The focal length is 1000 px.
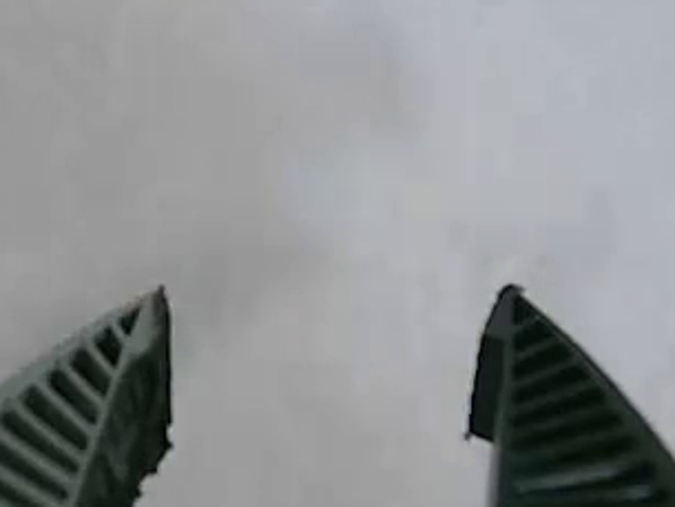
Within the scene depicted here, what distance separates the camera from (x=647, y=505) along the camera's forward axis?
0.310 ft

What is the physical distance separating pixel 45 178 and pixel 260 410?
5.0cm

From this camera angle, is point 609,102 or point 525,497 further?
point 609,102

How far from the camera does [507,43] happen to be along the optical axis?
0.561 feet

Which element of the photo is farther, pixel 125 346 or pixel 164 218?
pixel 164 218

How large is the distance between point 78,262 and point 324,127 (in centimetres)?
4.5

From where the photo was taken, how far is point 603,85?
17.5 cm

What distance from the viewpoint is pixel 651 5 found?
0.177 meters

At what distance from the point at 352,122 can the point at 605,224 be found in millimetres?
46

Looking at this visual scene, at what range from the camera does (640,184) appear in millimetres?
177

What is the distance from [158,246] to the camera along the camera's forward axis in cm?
15.7

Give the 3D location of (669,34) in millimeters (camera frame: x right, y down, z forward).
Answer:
(57, -38, 178)

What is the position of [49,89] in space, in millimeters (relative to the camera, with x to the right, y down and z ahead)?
(-45, -26, 153)

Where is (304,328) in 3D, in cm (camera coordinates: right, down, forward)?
(-0.5, 1.2, 16.3)

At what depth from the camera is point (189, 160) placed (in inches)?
6.23

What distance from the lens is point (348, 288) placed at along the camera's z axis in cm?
16.5

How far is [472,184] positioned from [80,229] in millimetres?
65

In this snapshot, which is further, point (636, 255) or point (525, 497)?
point (636, 255)

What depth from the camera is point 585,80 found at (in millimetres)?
174
